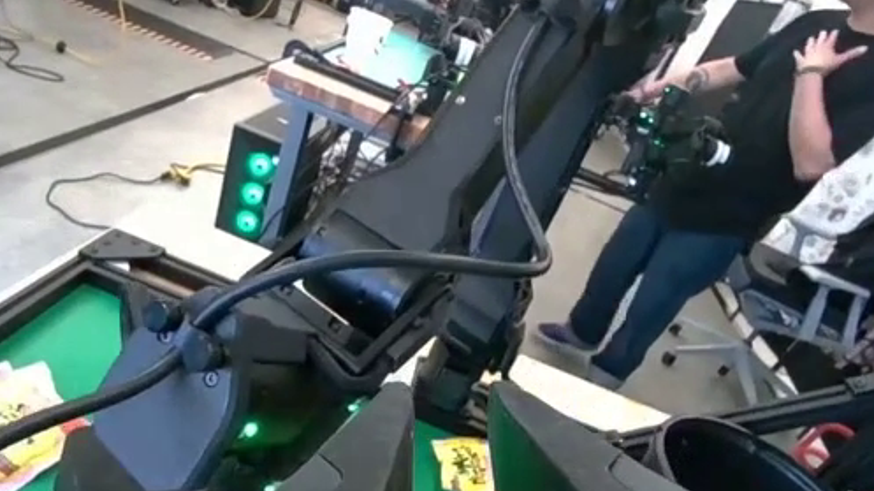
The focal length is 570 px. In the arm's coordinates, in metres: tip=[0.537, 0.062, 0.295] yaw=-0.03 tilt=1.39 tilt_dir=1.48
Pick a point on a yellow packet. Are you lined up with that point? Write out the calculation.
Yellow packet: pixel (461, 453)
Spot straight below the gripper: below the picture
Error right in the picture ≈ 0.131 m
Error up in the picture ≈ 0.288 m
Picture right, in the arm's axes = (cos(yaw), sin(yaw)) = (cos(-0.03), sin(-0.03)) = (1.000, -0.030)
Picture up, in the arm's axes = (-sin(yaw), cos(yaw)) = (0.030, 1.000)
Move = error right * picture right + error up * picture up = 0.131 * (1.000, -0.030) + 0.288 * (0.030, 1.000) = (0.140, 0.284) m
Target = tip + move = (0.537, 0.062) + (0.140, 0.284) = (0.677, 0.346) m
Distance to move = sqrt(0.140^2 + 0.284^2) = 0.317 m
Lined up (within 0.02 m)? 0.317 >= 0.02, so no
